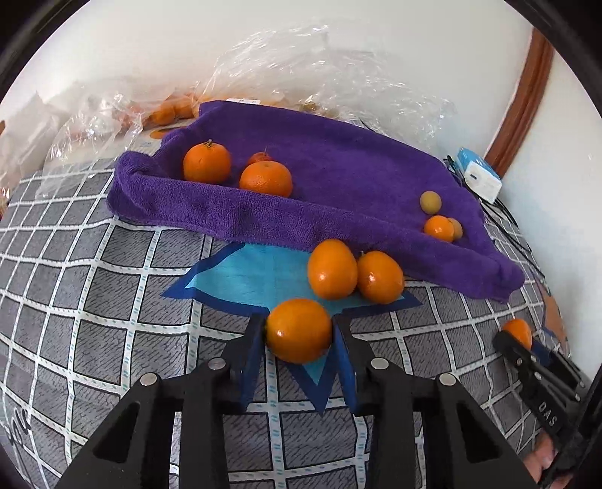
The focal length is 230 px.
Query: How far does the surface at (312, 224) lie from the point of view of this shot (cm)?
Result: approximately 14.5 cm
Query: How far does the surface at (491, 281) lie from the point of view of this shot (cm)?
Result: approximately 16.2 cm
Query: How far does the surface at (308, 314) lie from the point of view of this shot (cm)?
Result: approximately 10.7 cm
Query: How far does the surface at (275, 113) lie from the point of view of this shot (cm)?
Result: approximately 25.9 cm
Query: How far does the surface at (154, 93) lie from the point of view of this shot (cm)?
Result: approximately 22.5 cm
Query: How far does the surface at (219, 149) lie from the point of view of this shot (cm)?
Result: approximately 16.6 cm
